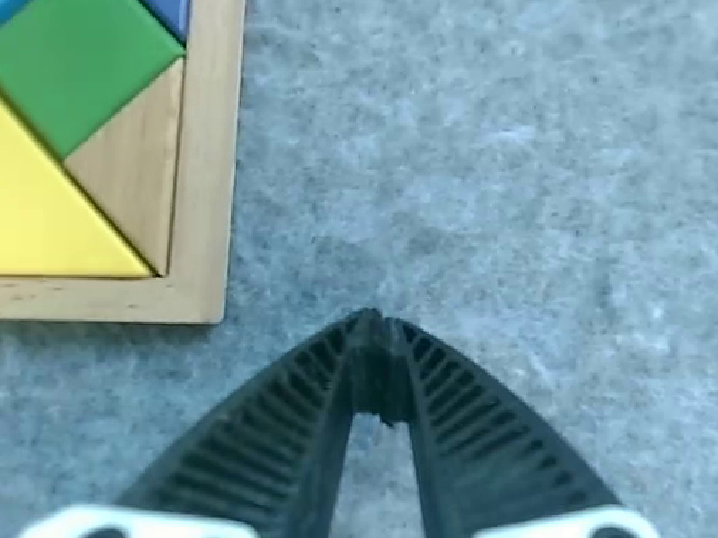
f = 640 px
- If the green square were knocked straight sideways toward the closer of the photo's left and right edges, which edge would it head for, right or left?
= left
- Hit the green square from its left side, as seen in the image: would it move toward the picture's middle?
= yes
